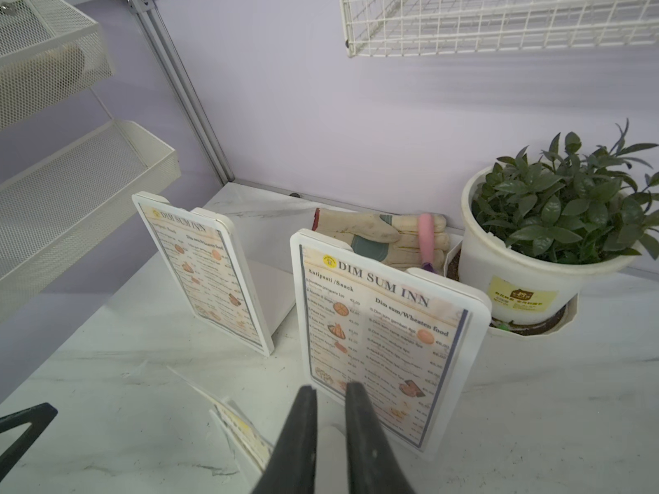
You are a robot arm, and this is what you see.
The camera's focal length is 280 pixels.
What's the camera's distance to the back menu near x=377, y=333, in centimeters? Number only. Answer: 25.1
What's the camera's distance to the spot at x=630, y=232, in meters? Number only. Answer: 0.234
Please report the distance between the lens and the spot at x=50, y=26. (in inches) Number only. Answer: 14.9
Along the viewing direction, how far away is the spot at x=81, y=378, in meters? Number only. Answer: 0.437
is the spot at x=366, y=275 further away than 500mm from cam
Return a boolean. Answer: False
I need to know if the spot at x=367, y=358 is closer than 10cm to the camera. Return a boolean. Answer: False
